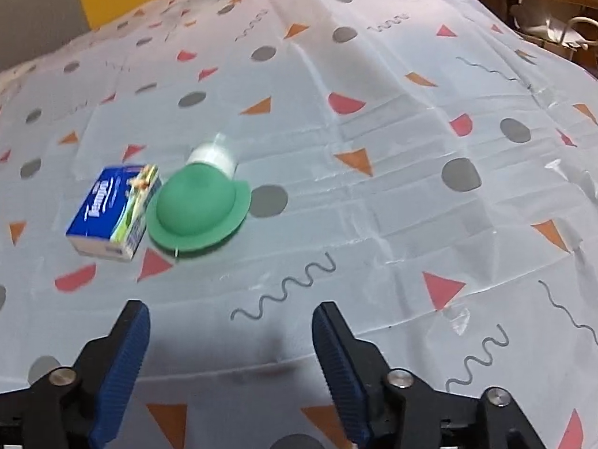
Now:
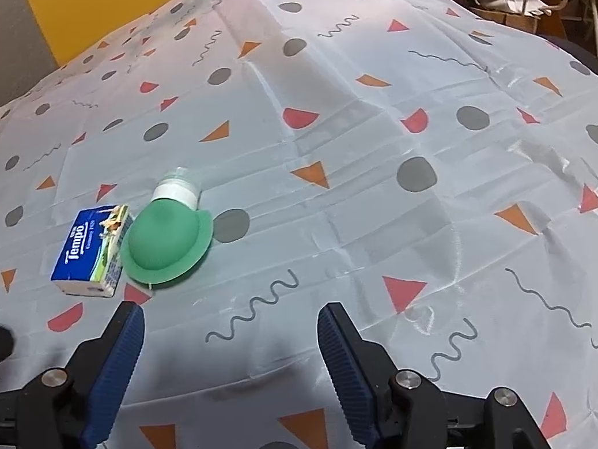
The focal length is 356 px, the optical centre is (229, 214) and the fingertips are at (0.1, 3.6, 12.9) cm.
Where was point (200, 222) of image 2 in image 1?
[237, 192]
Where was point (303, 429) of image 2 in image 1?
[326, 422]
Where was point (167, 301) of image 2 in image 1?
[191, 272]
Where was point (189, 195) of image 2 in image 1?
[227, 163]
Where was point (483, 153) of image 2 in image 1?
[523, 165]
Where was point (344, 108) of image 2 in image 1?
[391, 100]
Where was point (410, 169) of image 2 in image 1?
[455, 169]
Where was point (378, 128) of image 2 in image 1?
[424, 125]
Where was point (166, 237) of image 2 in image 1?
[199, 203]
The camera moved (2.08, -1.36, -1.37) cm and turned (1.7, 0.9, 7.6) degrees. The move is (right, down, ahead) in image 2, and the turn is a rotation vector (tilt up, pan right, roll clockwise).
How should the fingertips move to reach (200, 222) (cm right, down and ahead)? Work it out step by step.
Same point in image 1: (237, 192)
Lens distortion: small
Without the rotation = (237, 192) rotated by (-1.7, -0.9, -7.6) degrees = (229, 202)
Disparity in x = 229 - 200 = 29 px
Pixels from centre = 229 - 229 = 0 px
Depth = (focal length * move right - pixels from centre * move ahead) / disparity = (356 * 2.08 - 0 * (-1.37)) / 29 = (740.48 - 0) / 29 = 740.48 / 29 = 25.5 cm
Right of the camera = (x - centre x) * depth / focal length = (200 - 229) * 25.5 / 356 = -2.1 cm
Down from the camera = (y - centre y) * depth / focal length = (222 - 214) * 25.5 / 356 = 0.6 cm
From the fingertips = (right, down, depth) - fingertips = (-2.1, 0.6, 25.5) - (0.1, 3.6, 12.9) = (-2.2, -3.0, 12.6) cm
If I closed now, would that point be between the fingertips? no
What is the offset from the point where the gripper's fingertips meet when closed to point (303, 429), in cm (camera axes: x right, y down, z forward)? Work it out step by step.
Same point in image 1: (326, 422)
Lens distortion: too large to triangulate
Depth by eye ~ 16.1 cm
Right of the camera ~ 3.9 cm
Down from the camera ~ 11.4 cm
From the fingertips = (right, down, depth) - fingertips = (3.9, 11.4, 16.1) - (0.1, 3.6, 12.9) = (3.8, 7.8, 3.2) cm
If I closed now, would that point be between the fingertips? no
